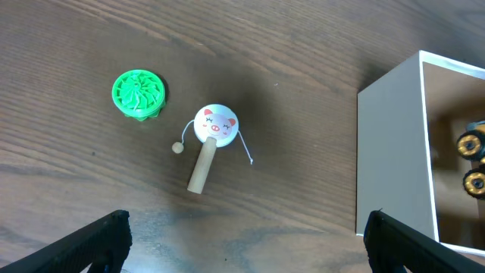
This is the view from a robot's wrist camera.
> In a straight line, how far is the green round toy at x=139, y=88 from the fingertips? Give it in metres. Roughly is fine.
0.21 metres
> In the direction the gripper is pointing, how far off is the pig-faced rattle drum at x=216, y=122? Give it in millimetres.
183 millimetres
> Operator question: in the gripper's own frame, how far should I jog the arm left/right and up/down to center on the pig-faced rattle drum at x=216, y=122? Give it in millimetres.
left 31 millimetres / down 35 millimetres
